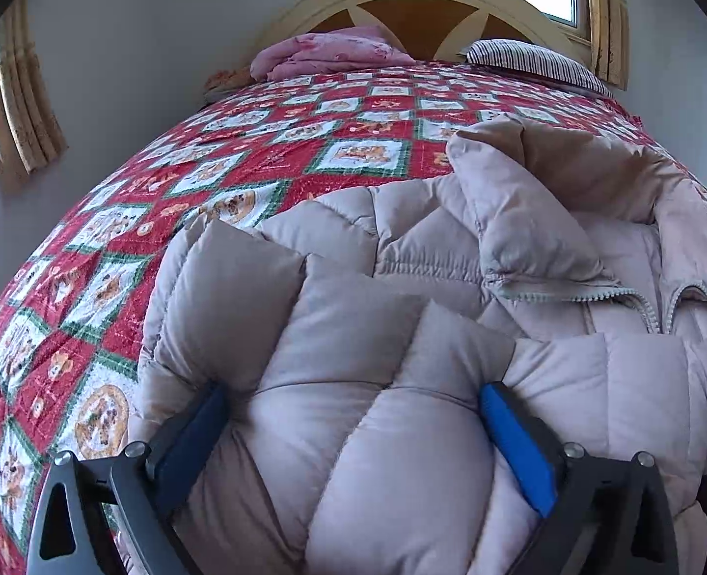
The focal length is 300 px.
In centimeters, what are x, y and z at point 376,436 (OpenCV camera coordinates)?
(0.7, 4.4, 8.2)

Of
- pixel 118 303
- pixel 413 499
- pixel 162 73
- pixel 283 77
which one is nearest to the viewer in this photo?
pixel 413 499

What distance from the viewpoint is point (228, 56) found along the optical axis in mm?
1223

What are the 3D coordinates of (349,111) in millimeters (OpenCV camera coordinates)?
(-6, -291, 440)

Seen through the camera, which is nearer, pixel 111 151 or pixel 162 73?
pixel 111 151

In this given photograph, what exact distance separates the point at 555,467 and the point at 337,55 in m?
1.167

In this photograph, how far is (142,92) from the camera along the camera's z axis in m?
1.116

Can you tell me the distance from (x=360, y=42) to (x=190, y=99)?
4.005 ft

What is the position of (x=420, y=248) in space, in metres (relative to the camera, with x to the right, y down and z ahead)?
(0.031, -0.018, 0.137)

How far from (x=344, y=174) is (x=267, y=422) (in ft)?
0.689

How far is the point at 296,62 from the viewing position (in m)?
0.871

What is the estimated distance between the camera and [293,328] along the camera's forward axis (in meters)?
0.103

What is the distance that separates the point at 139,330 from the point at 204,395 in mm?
110

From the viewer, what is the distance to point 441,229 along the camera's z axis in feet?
0.478

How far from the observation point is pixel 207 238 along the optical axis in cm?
10.5

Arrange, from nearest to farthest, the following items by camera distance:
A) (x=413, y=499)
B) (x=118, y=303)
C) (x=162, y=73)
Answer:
(x=413, y=499) → (x=118, y=303) → (x=162, y=73)

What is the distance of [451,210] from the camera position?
0.156 m

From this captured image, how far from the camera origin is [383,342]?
101mm

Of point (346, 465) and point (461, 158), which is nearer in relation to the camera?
point (346, 465)

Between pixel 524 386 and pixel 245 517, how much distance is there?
10.6 cm

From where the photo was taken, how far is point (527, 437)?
0.068 meters

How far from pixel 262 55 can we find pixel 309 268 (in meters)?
1.220

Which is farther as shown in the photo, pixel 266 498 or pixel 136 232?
pixel 136 232
